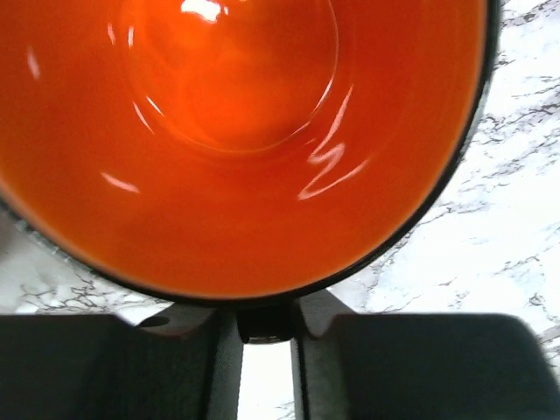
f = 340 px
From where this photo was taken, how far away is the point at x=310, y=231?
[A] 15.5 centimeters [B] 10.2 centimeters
B
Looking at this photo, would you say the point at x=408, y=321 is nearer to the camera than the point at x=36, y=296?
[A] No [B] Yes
B
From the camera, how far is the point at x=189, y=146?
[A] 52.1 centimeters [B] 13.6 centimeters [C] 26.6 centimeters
B
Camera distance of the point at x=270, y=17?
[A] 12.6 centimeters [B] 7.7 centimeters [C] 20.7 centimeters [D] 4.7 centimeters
A
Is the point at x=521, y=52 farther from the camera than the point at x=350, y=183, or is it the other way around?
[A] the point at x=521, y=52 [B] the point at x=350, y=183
A
